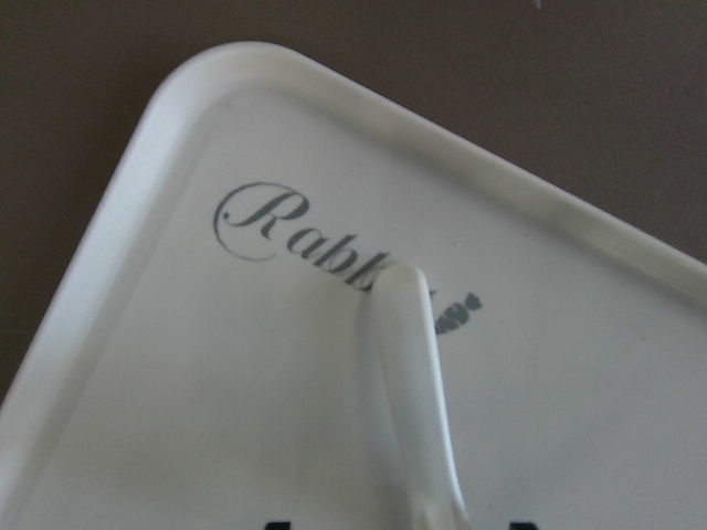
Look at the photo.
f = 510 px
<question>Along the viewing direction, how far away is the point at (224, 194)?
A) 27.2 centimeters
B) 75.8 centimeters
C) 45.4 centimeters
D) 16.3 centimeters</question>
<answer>D) 16.3 centimeters</answer>
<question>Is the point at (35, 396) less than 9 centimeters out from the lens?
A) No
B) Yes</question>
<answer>A) No</answer>
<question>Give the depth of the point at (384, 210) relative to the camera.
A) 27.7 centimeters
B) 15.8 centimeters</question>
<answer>B) 15.8 centimeters</answer>
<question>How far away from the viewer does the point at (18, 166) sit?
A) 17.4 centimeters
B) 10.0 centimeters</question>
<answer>A) 17.4 centimeters</answer>
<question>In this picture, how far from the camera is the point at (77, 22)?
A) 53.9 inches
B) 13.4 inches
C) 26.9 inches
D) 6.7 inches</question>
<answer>D) 6.7 inches</answer>
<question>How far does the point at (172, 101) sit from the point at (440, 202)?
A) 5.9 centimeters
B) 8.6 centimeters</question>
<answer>B) 8.6 centimeters</answer>
